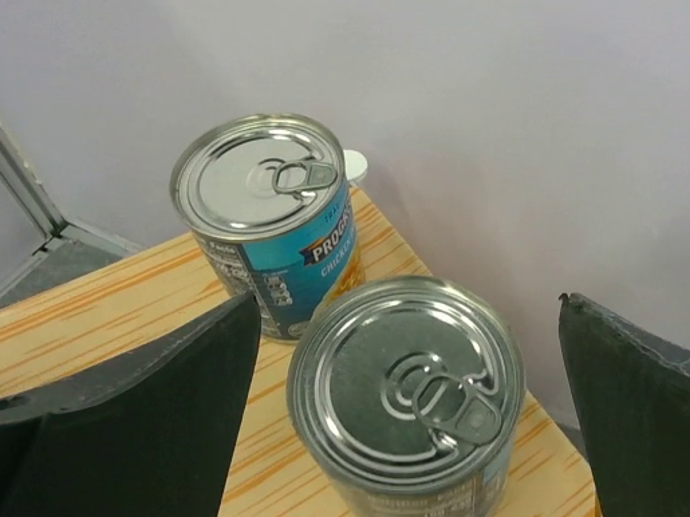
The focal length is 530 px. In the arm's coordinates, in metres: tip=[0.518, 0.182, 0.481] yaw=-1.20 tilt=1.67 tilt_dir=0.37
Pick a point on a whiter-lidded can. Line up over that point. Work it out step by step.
Whiter-lidded can: at (406, 382)
Where the gripper would land: (404, 399)
Error right in the image ≈ 0.002 m
Error up in the image ≈ 0.007 m
Image right, in the arm's axes = (cos(yaw), sin(yaw)) = (cos(-1.20), sin(-1.20)) = (0.362, -0.932)
Image up, in the arm's axes = (-sin(yaw), cos(yaw)) = (0.932, 0.362)
Move = error right × image right + error up × image up = 0.002 × (0.362, -0.932) + 0.007 × (0.932, 0.362) = (0.007, 0.001) m
Target = tip + move = (0.518, 0.182) + (0.007, 0.001) = (0.525, 0.183) m
Distance to move = √(0.007² + 0.001²) = 0.007 m
Lined up to begin with (within 0.02 m)? 0.007 < 0.02, so yes
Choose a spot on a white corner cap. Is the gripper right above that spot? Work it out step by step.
White corner cap: at (355, 161)
Where the gripper would land: (404, 399)
Error right in the image ≈ -0.038 m
Error up in the image ≈ 0.249 m
Image right, in the arm's axes = (cos(yaw), sin(yaw)) = (cos(-1.20), sin(-1.20)) = (0.362, -0.932)
Image up, in the arm's axes = (-sin(yaw), cos(yaw)) = (0.932, 0.362)
Move = error right × image right + error up × image up = -0.038 × (0.362, -0.932) + 0.249 × (0.932, 0.362) = (0.218, 0.126) m
Target = tip + move = (0.518, 0.182) + (0.218, 0.126) = (0.736, 0.308) m
Distance to move = √(0.218² + 0.126²) = 0.252 m
Lined up (within 0.02 m)? 0.252 ≥ 0.02, so no
